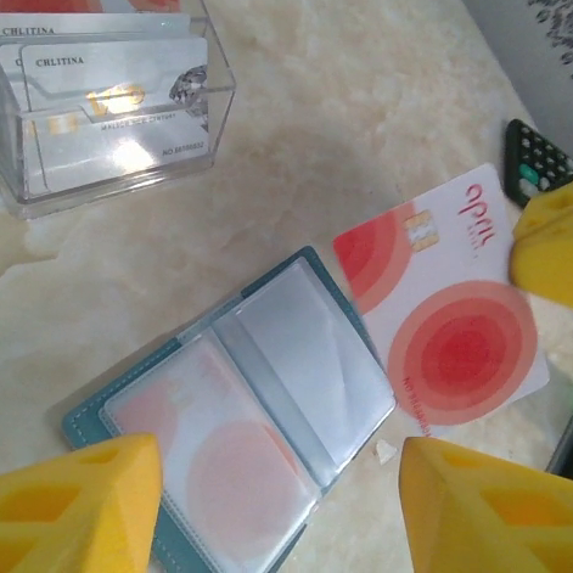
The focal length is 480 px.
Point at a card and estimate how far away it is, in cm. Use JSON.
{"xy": [450, 326], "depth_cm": 15.6}
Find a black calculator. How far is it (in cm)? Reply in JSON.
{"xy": [537, 166], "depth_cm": 47.4}
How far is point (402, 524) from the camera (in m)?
0.250
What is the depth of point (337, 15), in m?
0.388
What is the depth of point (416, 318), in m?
0.153
